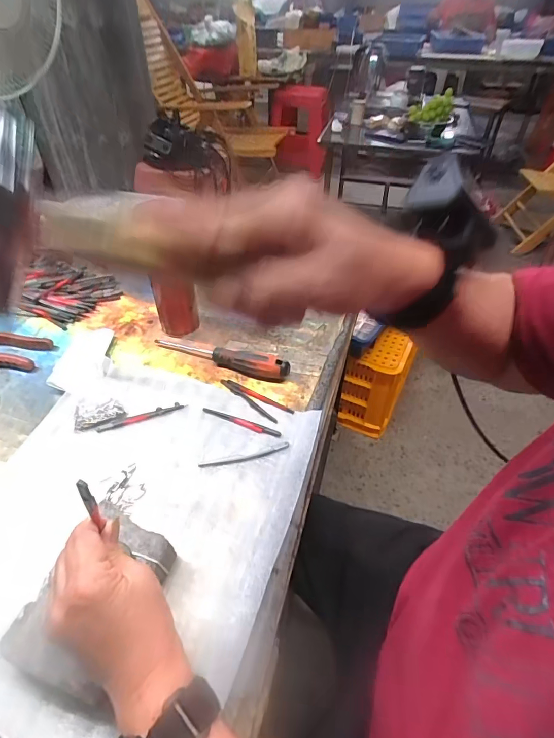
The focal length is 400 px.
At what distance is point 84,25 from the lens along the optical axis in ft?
4.424

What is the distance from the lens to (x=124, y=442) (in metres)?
0.470

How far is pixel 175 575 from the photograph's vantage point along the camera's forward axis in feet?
1.200

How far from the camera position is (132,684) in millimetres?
235

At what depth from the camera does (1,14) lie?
88.7 centimetres

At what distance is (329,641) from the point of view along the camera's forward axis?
15.89 inches

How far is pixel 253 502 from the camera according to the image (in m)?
0.413

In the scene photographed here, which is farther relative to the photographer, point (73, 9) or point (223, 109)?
point (223, 109)

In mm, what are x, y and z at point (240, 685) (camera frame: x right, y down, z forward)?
(-28, 242, 308)

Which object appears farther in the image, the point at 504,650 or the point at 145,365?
the point at 145,365

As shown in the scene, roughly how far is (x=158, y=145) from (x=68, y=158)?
0.463 m

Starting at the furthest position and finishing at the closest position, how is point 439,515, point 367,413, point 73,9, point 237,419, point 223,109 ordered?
point 223,109 → point 73,9 → point 367,413 → point 439,515 → point 237,419

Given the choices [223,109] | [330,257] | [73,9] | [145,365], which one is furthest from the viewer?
[223,109]

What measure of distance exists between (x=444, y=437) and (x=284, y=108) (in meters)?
2.133

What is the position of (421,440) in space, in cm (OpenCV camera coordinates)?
(41.4, 20.5, 115.8)

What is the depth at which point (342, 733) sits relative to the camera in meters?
0.349

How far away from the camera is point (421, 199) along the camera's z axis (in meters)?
0.231

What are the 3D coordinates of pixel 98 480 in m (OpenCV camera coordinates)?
(-0.193, 0.121, 0.436)

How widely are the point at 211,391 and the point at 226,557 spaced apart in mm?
209

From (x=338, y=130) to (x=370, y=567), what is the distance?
168.4cm

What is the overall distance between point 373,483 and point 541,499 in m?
0.855

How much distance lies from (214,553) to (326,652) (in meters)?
0.152

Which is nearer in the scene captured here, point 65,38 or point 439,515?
point 439,515
